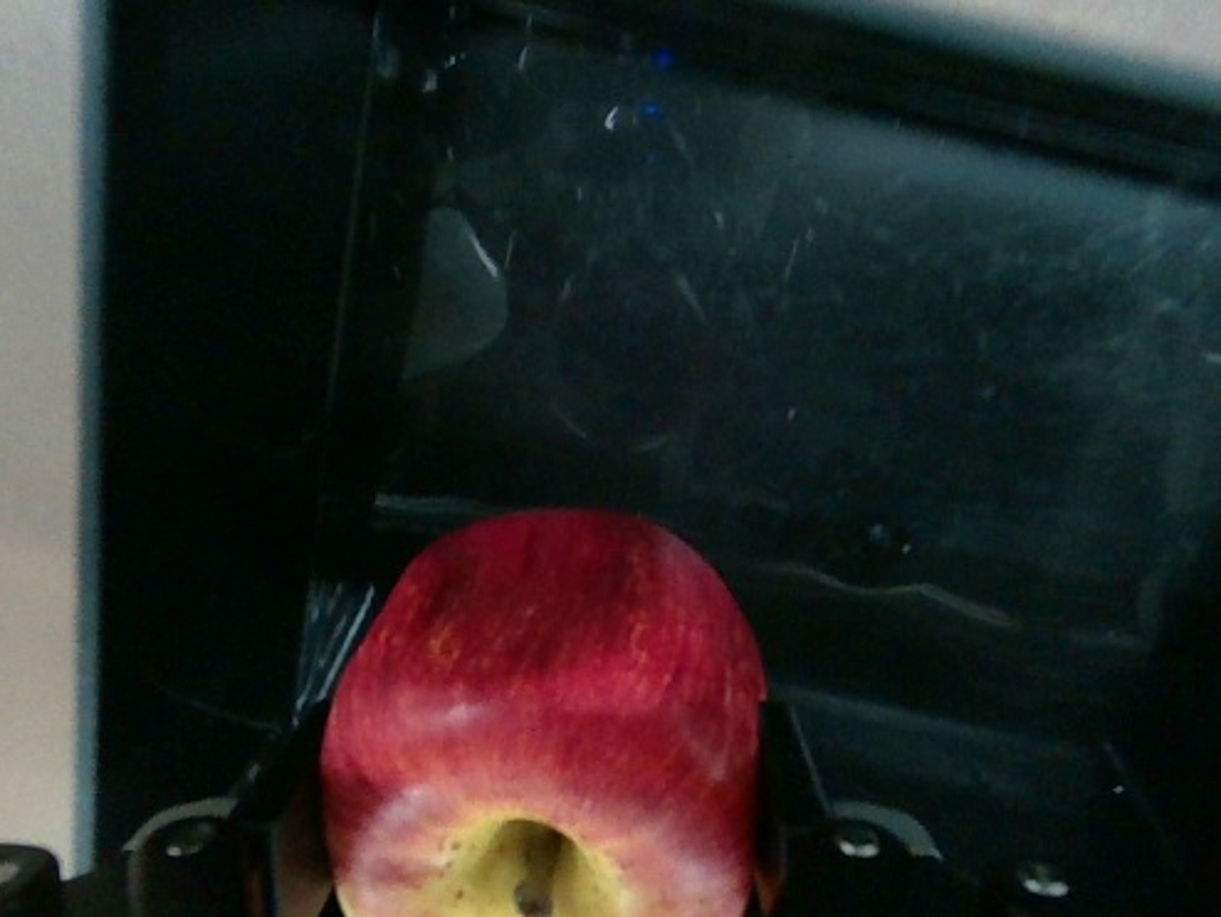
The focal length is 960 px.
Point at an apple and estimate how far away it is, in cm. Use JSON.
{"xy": [540, 737], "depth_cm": 12.5}
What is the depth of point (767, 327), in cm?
23.9
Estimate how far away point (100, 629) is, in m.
0.167
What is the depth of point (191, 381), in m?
0.179
